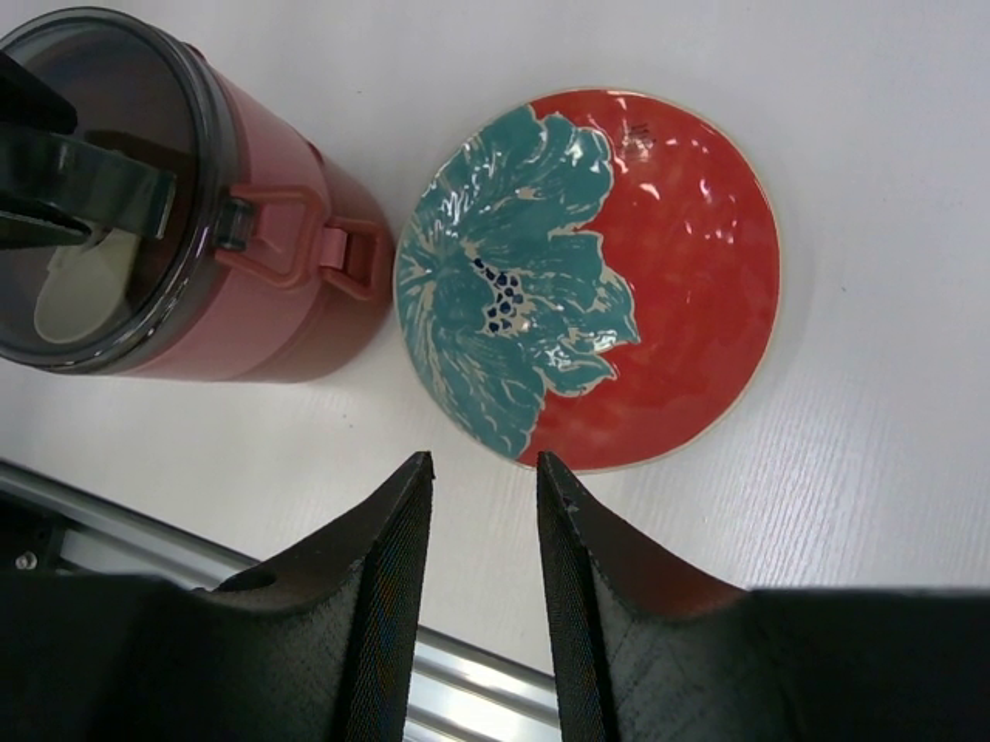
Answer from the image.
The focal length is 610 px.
> Is my end effector aligned on the round red ceramic plate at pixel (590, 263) inside 5 centimetres?
no
> Along the gripper's axis, how far is the dark lid ahead of the jaws? Tell me briefly.
8.8 centimetres along the approach axis.
> Q: lateral offset of the dark lid from the end effector's fingertips. Tell me briefly.
15.2 centimetres left.
> Let me know the depth of the round red ceramic plate. Tell me briefly.
About 34.8 centimetres.
